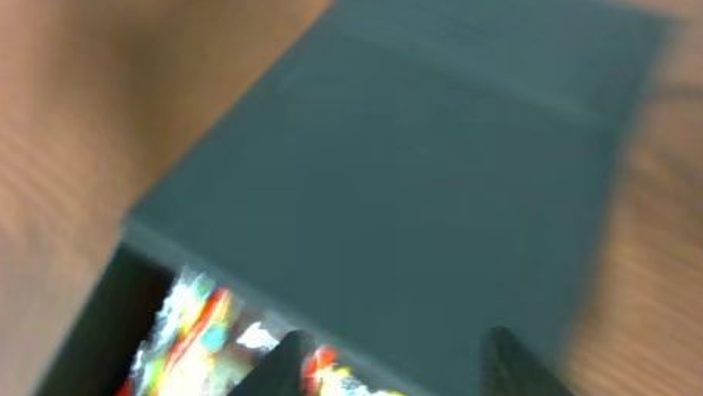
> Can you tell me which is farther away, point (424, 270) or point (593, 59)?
That would be point (593, 59).
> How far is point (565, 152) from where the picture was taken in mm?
Its depth is about 270 mm.
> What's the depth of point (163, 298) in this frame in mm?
Approximately 278 mm.
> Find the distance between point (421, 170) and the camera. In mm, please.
It's about 259 mm away.
